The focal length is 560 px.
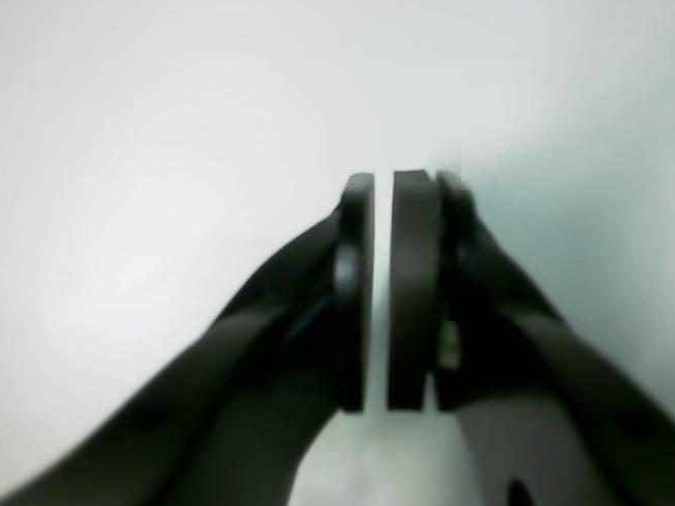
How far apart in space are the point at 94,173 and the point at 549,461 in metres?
0.15

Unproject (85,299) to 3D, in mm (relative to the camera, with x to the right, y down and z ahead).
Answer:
(-72, 13, 172)

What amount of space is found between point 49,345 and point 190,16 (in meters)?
0.10

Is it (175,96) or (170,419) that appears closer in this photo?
(170,419)

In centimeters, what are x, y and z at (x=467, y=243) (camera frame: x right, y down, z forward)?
(2.3, -0.2, 9.4)

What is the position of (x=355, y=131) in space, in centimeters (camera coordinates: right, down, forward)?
(0.6, -3.7, 16.8)

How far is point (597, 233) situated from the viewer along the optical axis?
6.75 inches

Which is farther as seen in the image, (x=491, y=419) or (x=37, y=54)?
(x=37, y=54)

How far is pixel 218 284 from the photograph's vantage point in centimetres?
17.2

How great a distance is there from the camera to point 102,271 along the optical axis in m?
0.17

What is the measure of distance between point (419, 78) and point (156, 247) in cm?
9.3

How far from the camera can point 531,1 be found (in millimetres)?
164

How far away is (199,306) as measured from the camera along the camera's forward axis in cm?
17.2

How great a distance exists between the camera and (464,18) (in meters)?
0.17

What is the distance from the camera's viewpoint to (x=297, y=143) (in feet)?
0.55

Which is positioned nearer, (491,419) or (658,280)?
(491,419)

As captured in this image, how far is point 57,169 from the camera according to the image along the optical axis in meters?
0.17

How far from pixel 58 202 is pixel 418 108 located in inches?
4.26

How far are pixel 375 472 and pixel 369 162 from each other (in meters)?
0.10

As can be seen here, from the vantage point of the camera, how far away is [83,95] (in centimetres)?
16.6

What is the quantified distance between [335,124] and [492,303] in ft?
0.33
